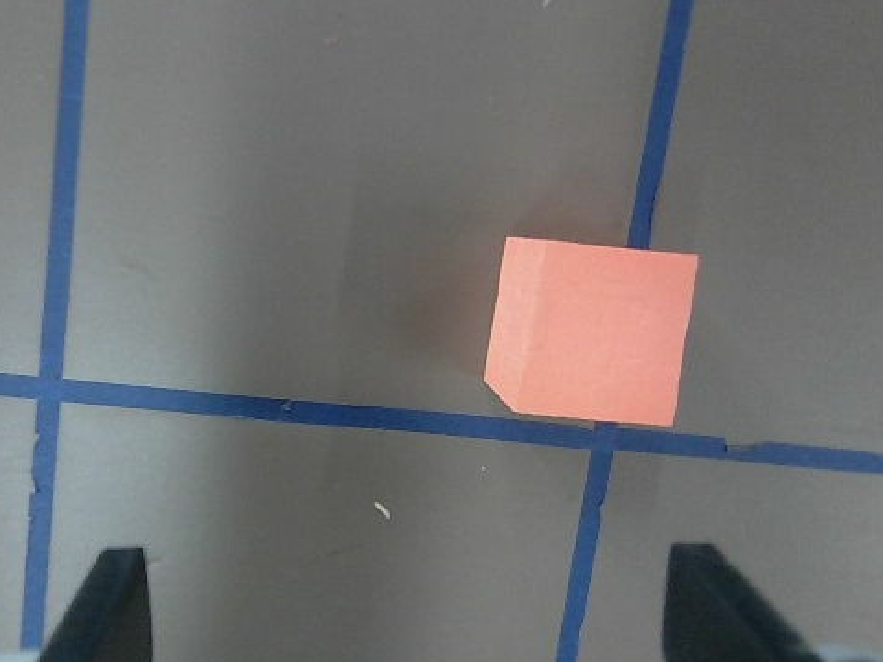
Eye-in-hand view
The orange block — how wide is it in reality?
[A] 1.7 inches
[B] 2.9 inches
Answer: [B] 2.9 inches
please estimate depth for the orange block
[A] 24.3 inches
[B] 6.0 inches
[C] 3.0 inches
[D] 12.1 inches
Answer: [D] 12.1 inches
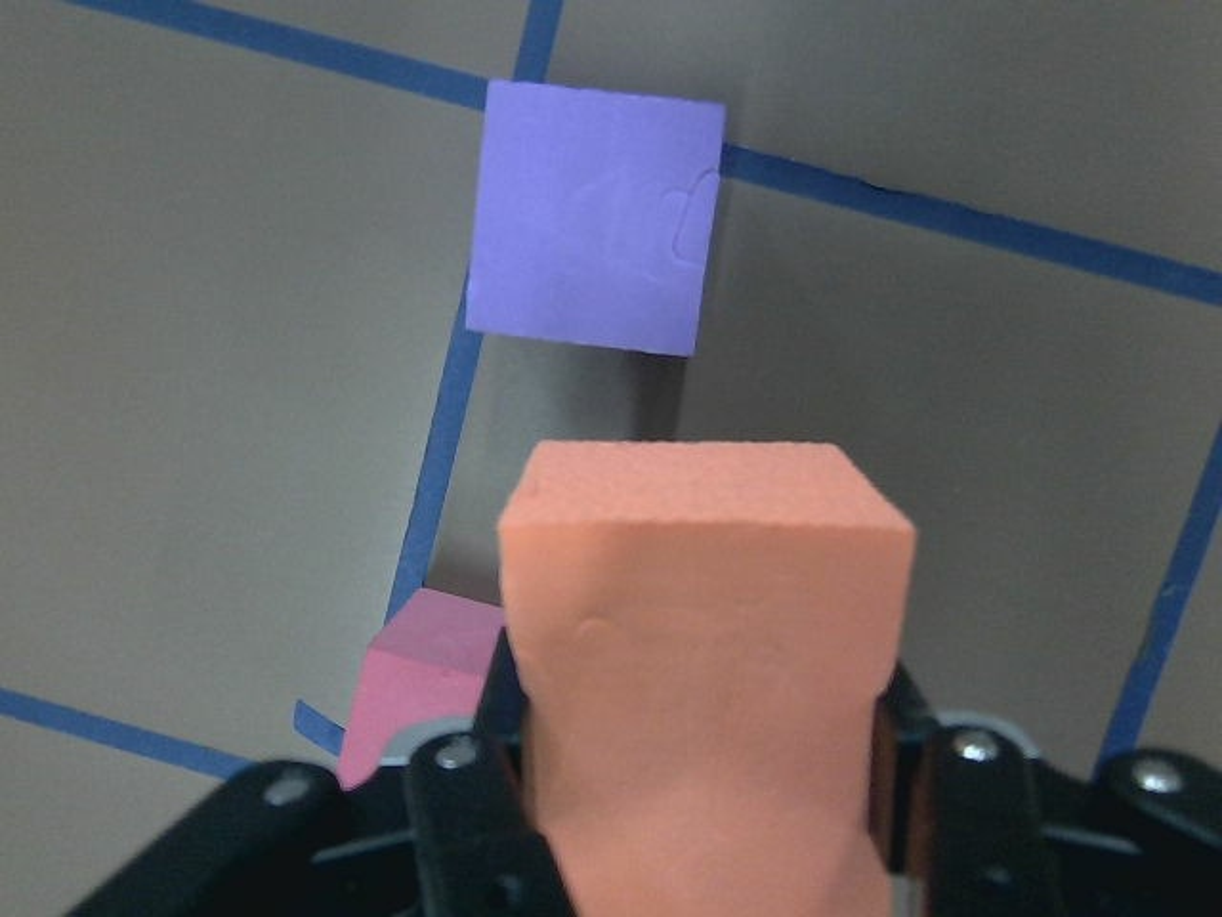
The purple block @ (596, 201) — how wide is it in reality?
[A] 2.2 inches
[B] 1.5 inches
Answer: [A] 2.2 inches
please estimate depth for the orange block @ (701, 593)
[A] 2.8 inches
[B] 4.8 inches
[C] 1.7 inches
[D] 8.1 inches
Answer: [B] 4.8 inches
